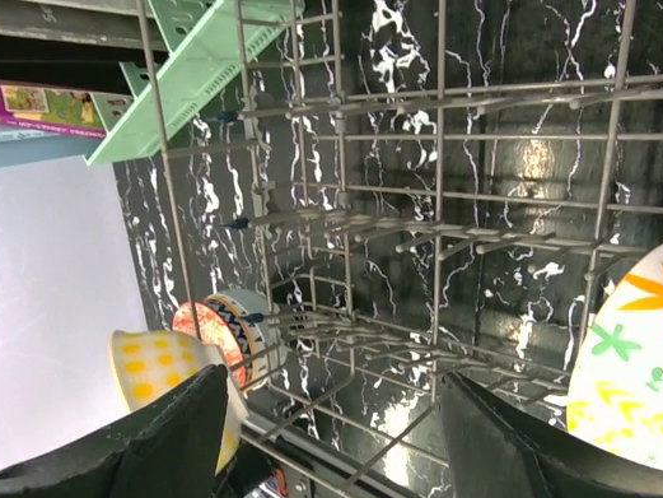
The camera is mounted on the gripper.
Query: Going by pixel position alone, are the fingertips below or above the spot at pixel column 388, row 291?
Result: below
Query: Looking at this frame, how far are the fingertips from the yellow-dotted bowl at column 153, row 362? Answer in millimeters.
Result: 192 mm
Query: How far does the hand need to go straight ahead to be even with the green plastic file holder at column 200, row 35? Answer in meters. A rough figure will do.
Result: 0.34 m
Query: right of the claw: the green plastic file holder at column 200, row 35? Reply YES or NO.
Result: NO
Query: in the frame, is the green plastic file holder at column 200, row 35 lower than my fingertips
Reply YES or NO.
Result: NO
